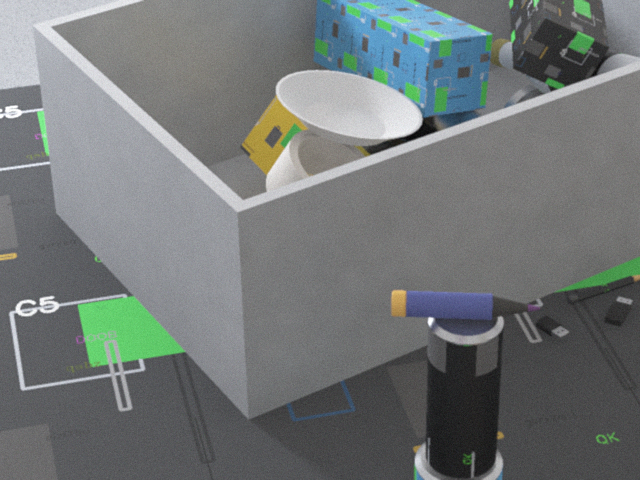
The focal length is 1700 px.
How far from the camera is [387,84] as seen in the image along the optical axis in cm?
170.8

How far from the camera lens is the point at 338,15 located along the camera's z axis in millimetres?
1765

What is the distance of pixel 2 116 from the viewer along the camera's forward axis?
1.96m

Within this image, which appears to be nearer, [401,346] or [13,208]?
[401,346]

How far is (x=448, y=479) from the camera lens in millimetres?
1259

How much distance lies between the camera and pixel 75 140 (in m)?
1.66

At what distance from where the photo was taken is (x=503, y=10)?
1984 millimetres

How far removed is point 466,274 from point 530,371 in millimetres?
107

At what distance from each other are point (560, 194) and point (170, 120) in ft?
1.45

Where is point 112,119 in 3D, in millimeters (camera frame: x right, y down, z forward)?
(-190, -110, 1559)

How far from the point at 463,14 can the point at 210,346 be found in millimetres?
611

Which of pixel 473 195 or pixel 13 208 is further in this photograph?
pixel 13 208

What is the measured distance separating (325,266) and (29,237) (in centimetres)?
41.6

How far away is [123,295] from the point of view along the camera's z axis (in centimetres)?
166.4

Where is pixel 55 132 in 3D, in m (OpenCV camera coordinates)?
(-0.265, -0.108, 1.708)

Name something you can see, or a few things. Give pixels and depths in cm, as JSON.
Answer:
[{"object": "marker", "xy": [454, 305], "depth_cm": 118.8}, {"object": "can", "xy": [463, 395], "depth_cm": 120.8}]

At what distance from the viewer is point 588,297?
1.64 metres

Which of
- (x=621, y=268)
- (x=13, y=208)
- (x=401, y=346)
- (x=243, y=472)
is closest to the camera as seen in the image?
(x=243, y=472)
